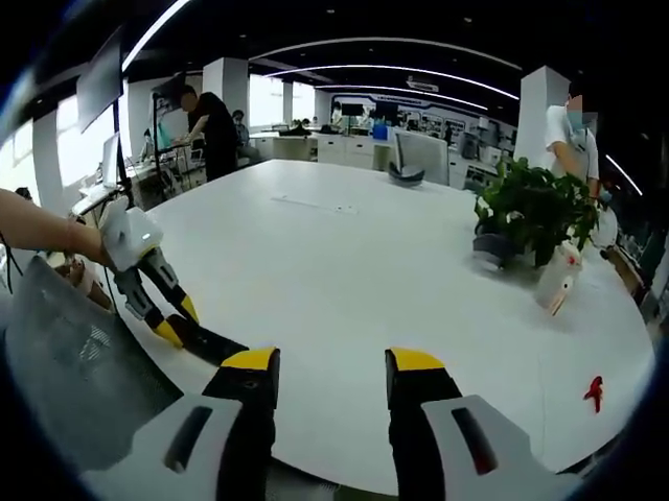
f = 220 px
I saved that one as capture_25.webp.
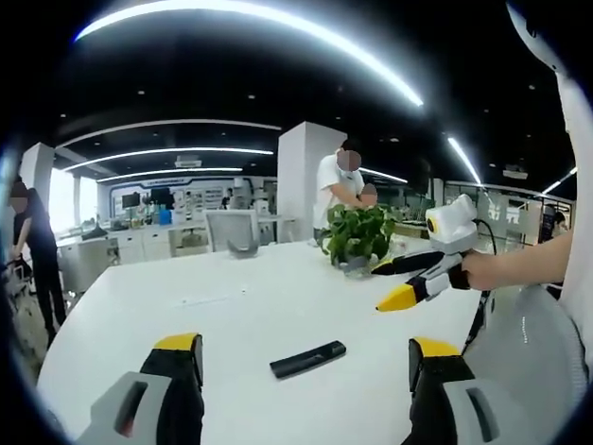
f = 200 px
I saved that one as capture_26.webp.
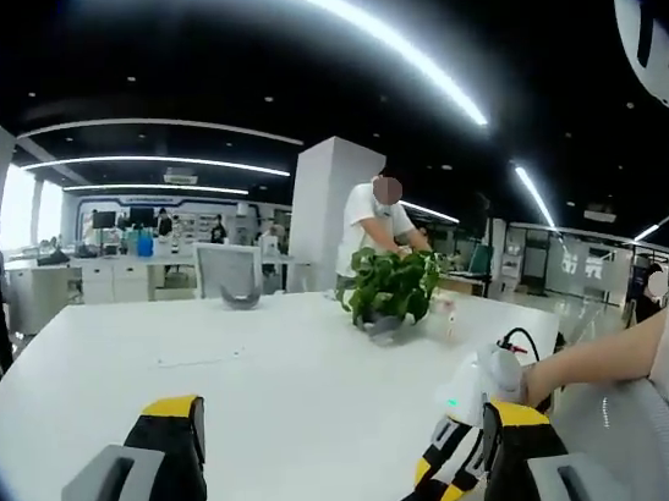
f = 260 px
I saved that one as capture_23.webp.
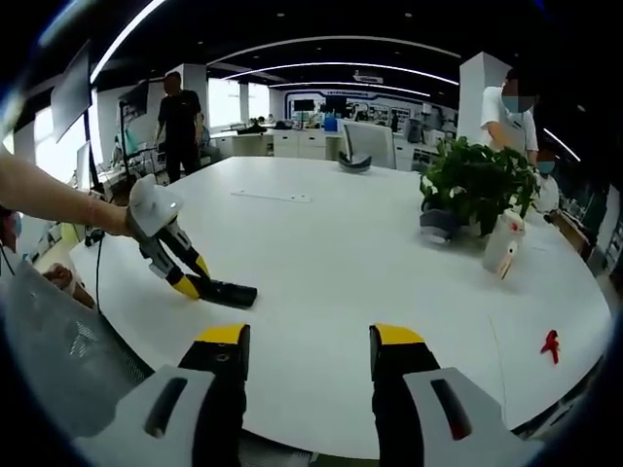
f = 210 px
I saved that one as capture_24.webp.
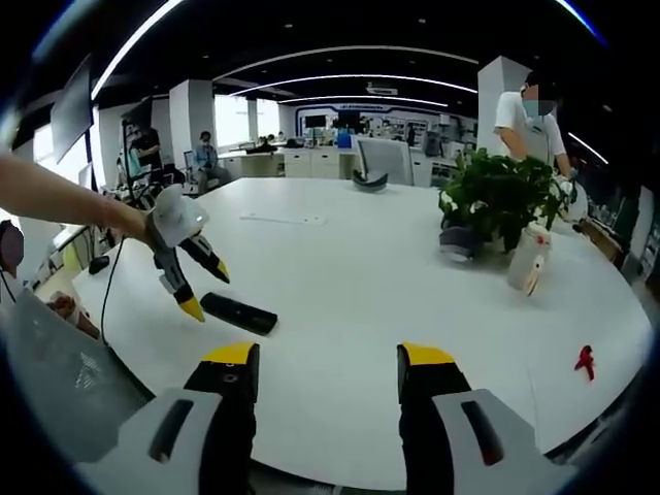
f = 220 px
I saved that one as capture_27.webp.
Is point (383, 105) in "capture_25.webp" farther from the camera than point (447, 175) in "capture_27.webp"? Yes
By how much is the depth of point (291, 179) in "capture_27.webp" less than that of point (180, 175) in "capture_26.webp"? 3.721 metres
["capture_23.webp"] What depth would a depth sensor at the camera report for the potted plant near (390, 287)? 0.820 metres
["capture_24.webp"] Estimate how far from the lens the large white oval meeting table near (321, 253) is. 0.420 metres
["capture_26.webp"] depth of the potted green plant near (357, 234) 0.813 metres
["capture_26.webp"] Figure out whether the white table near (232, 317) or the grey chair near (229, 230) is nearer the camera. The white table
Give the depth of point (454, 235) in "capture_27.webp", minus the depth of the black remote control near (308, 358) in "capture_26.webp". 0.140 metres
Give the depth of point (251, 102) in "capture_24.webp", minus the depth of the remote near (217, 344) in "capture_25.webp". 4.815 metres
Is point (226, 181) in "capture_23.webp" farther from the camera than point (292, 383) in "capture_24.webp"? Yes
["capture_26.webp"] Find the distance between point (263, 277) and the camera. 0.734 metres
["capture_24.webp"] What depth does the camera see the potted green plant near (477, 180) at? 0.367 metres
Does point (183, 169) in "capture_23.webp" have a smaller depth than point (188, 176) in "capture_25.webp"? No
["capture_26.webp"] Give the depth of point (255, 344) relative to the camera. 0.351 metres
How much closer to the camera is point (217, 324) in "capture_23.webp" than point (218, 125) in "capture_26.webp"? 2.615 metres
